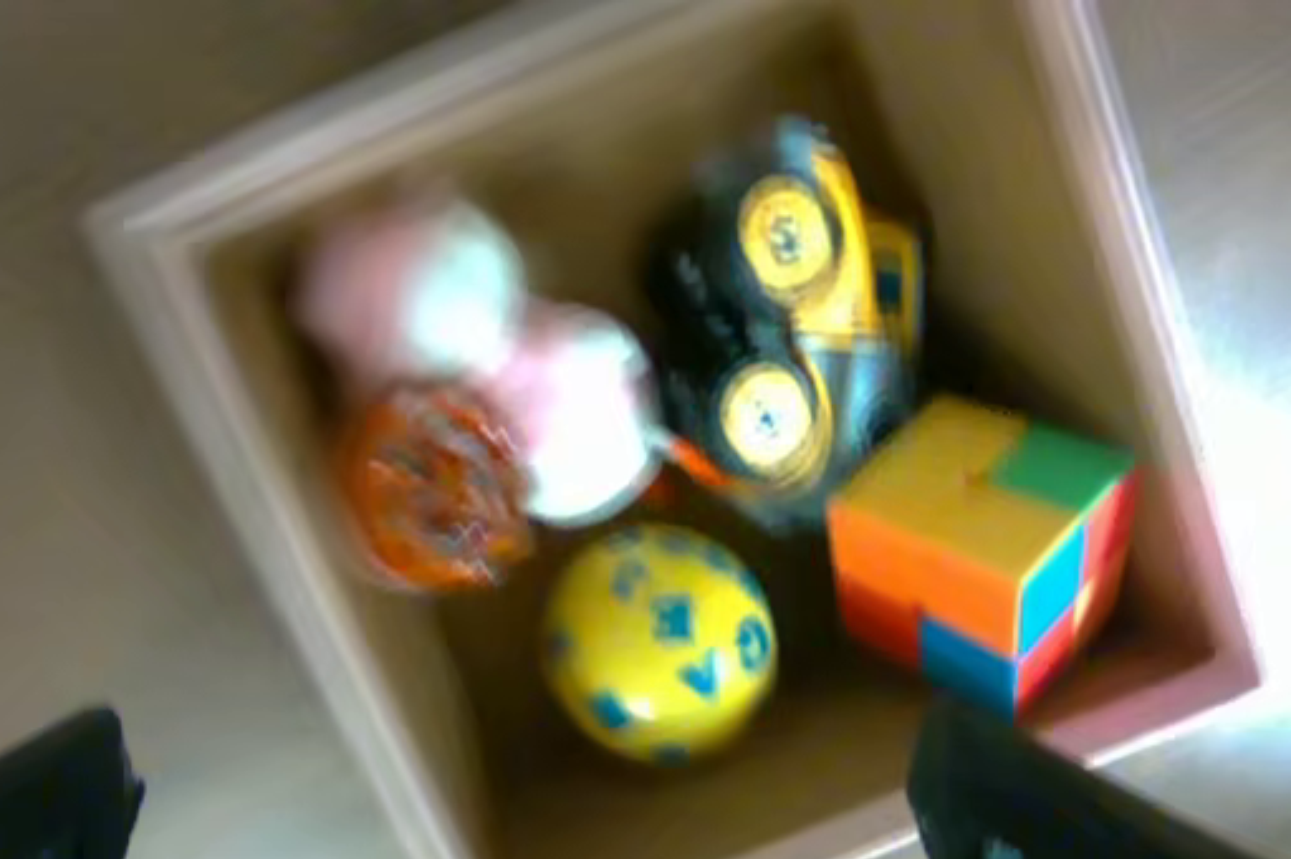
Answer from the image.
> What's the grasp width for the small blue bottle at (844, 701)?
No small blue bottle visible
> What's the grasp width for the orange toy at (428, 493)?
Approximately 4.6 cm
